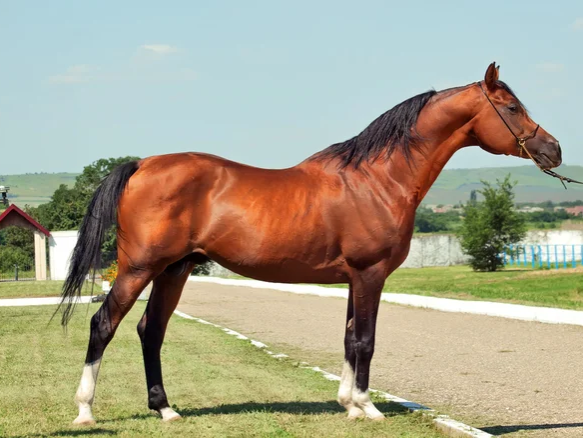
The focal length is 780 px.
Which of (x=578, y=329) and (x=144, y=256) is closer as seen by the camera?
(x=144, y=256)

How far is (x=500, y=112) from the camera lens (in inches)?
242

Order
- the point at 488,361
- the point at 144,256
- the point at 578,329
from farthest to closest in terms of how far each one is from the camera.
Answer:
the point at 578,329
the point at 488,361
the point at 144,256

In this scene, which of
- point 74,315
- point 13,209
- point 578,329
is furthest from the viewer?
point 13,209

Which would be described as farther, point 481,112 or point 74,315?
point 74,315

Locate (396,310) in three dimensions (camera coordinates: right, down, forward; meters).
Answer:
(2.31, 2.00, 17.08)

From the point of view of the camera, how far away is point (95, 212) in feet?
20.3

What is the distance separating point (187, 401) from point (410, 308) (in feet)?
36.5

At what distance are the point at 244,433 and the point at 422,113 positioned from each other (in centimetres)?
290

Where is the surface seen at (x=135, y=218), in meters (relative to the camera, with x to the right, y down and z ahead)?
(-1.20, 0.00, 6.00)

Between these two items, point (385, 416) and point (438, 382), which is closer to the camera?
point (385, 416)

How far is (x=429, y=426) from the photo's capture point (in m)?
6.05

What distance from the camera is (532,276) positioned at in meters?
29.6

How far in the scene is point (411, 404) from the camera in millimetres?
6780

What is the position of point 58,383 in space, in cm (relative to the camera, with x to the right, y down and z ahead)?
(-243, 171, 813)

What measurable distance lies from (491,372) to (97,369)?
473cm

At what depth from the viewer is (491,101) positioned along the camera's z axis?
243 inches

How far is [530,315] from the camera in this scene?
560 inches

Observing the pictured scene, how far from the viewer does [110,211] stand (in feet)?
20.1

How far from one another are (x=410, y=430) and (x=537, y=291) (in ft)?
60.3

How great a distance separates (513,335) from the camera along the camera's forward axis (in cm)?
1221

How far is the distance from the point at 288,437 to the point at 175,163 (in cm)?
226

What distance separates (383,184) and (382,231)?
0.42 m
